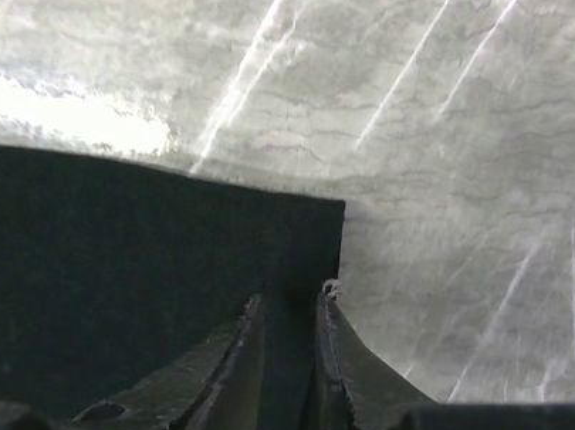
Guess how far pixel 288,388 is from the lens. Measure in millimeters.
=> Maybe 188 mm.
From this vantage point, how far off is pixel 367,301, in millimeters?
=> Roughly 186 mm.
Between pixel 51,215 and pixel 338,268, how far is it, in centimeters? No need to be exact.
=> I get 9 cm.
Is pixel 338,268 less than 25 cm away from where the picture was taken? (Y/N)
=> Y
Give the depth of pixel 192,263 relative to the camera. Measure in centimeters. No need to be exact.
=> I'd estimate 18 cm.
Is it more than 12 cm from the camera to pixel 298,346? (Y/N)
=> Y
